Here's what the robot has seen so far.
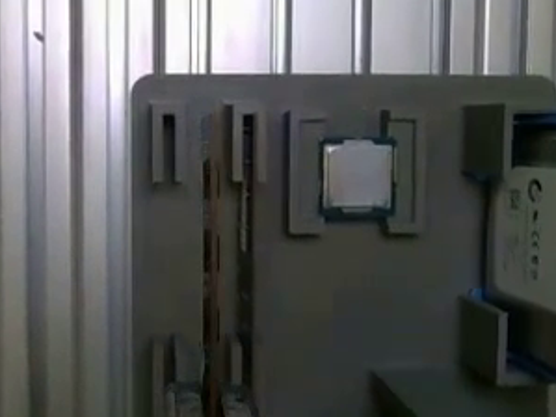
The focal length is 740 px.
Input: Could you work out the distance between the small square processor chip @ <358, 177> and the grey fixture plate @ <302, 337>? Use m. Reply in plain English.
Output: Around 0.082 metres, point to point.
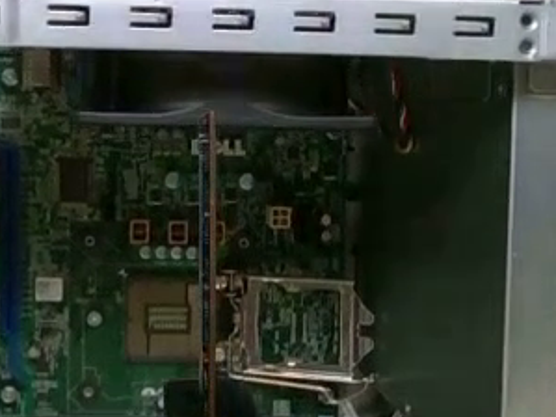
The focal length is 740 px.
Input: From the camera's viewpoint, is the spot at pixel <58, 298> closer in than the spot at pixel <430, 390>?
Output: No.
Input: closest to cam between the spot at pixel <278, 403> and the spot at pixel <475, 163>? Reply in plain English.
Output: The spot at pixel <475, 163> is closer.
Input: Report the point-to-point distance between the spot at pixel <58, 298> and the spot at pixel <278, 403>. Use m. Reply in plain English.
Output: ~0.121 metres
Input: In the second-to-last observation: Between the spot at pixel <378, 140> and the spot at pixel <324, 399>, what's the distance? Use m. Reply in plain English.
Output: The distance is about 0.129 metres.
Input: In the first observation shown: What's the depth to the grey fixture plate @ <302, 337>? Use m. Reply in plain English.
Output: Estimated at 0.366 metres.
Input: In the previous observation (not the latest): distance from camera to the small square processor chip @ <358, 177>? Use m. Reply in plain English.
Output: 0.351 metres from the camera.
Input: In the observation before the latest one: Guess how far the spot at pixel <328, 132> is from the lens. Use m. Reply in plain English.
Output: I'd say 0.354 metres.
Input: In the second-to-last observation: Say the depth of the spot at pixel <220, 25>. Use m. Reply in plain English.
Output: Roughly 0.350 metres from the viewpoint.
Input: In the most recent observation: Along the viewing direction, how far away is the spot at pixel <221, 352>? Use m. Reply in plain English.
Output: Maybe 0.358 metres.
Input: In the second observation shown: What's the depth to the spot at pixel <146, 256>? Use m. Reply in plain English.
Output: Depth: 0.348 metres.
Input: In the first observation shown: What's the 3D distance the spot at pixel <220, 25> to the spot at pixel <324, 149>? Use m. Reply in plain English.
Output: About 0.078 metres apart.
